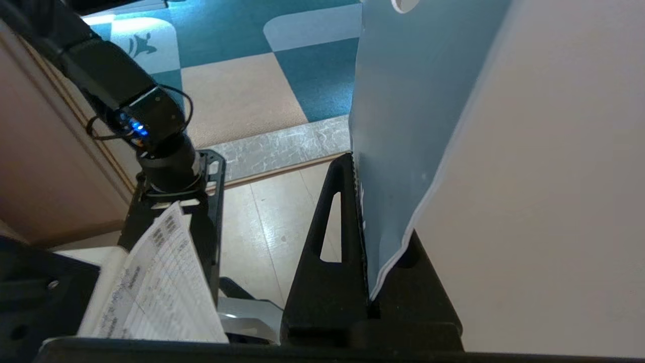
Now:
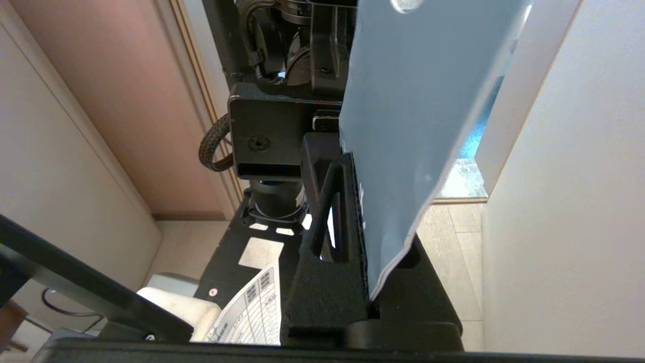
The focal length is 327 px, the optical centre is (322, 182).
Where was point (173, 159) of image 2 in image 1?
[41, 173]
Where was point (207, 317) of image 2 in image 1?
[113, 257]
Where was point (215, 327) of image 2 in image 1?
[126, 269]
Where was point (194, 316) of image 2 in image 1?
[100, 260]
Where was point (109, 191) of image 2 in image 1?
out of view
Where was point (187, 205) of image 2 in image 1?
[75, 224]
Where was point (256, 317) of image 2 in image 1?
[171, 264]
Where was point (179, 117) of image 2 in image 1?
[34, 123]
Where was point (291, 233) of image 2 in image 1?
[196, 202]
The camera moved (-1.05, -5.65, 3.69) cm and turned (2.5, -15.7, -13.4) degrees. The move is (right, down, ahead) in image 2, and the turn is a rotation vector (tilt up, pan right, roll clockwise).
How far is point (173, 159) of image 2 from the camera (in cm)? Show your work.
Match in image 1: (41, 173)
Lens distortion: small
Without the rotation = (41, 173) rotated by (-2.5, 15.7, 13.4) degrees = (176, 143)
Shift in y = 143 - 159 = -16 px
Pixels from centre = 143 - 182 = -39 px
Depth = (focal length × move down - pixels from centre × move ahead) / shift = (327 × (-5.65) - (-39) × 3.69) / (-16) = (-1847.55 - (-143.91)) / (-16) = -1703.64 / (-16) = 106.5 cm
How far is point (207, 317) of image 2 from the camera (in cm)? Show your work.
Match in image 1: (113, 257)
Lens distortion: small
Without the rotation = (113, 257) rotated by (-2.5, 15.7, 13.4) degrees = (210, 227)
Shift in y = 227 - 317 = -90 px
Pixels from centre = 227 - 182 = 45 px
Depth = (focal length × move down - pixels from centre × move ahead) / shift = (327 × (-5.65) - 45 × 3.69) / (-90) = (-1847.55 - 166.05) / (-90) = -2013.6 / (-90) = 22.4 cm
